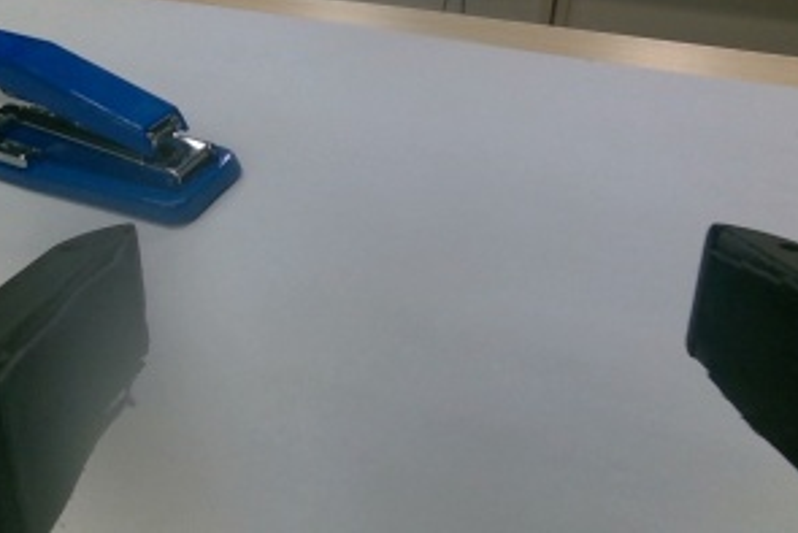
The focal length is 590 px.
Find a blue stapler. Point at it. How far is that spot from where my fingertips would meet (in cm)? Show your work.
Where the fingertips would meet: pixel (408, 241), depth ≈ 11.2 cm
Blue stapler: pixel (85, 139), depth ≈ 26.0 cm
Forward = object depth - fingertip depth = 26.0 - 11.2 = 14.8 cm
Right of the fingertips ≈ -13.1 cm
Down from the fingertips ≈ -3.7 cm
Straight-line distance = √(forward² + right² + down²) = √(14.8² + (-13.1)² + (-3.7)²) = 20.1 cm
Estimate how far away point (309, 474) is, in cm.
16.1
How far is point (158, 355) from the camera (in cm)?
19.4
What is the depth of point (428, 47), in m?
0.378
